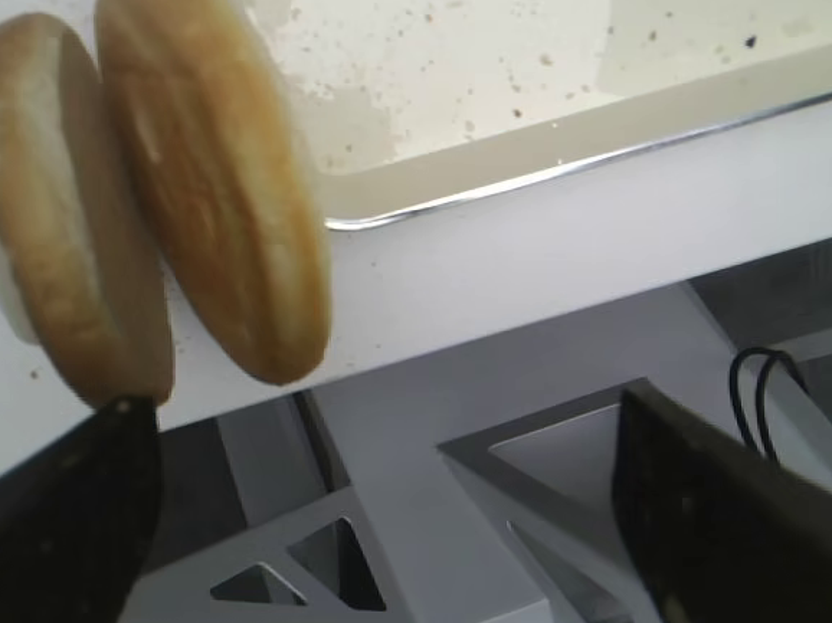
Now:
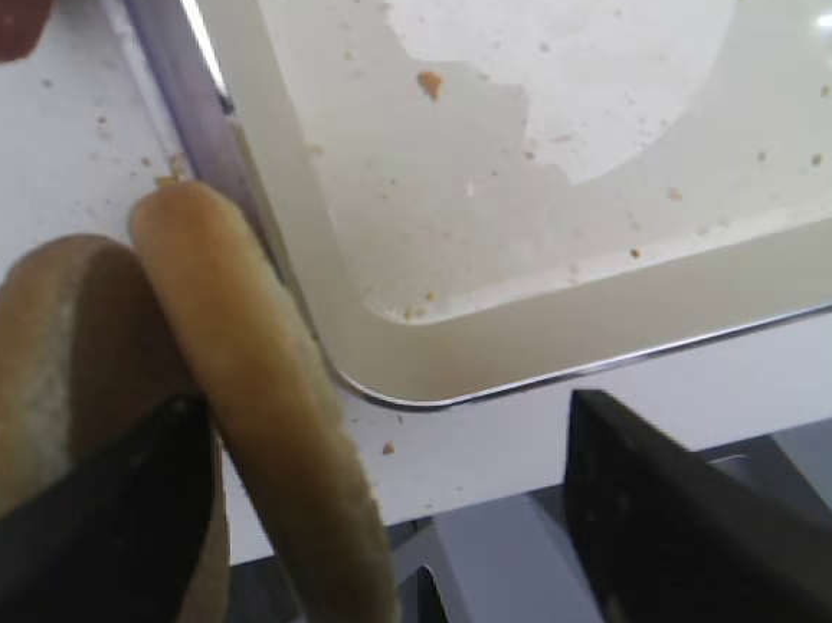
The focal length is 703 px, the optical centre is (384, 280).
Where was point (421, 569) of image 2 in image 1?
[340, 520]
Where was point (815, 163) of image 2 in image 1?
[652, 38]
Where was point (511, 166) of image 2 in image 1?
[415, 27]
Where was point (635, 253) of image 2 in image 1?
[517, 113]
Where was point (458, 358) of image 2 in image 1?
[375, 194]
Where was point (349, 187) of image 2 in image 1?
[279, 39]
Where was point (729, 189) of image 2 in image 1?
[587, 57]
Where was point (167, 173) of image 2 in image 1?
hidden
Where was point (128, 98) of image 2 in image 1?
out of view
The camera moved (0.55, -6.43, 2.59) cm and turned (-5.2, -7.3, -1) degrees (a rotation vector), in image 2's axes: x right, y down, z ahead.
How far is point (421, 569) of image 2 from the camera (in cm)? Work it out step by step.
Match in image 1: (340, 520)
Lens distortion: small
Corrected for the turn = (340, 520) rotated by (5.2, 7.3, 1) degrees = (426, 451)
Shift in y = 451 − 569 = -118 px
Pixels from centre = 451 − 280 = 171 px
Depth = (focal length × move down − pixels from centre × move ahead) ÷ shift = (703 × (-6.43) − 171 × 2.59) ÷ (-118) = (-4520.29 − 442.89) ÷ (-118) = -4963.18 ÷ (-118) = 42.1 cm
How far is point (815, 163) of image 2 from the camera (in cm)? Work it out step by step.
Match in image 1: (652, 38)
Lens distortion: small
Corrected for the turn = (652, 38) rotated by (5.2, 7.3, 1) degrees = (779, -48)
Shift in y = -48 − 163 = -211 px
Pixels from centre = -48 − 280 = -328 px
Depth = (focal length × move down − pixels from centre × move ahead) ÷ shift = (703 × (-6.43) − (-328) × 2.59) ÷ (-211) = (-4520.29 − (-849.52)) ÷ (-211) = -3670.77 ÷ (-211) = 17.4 cm
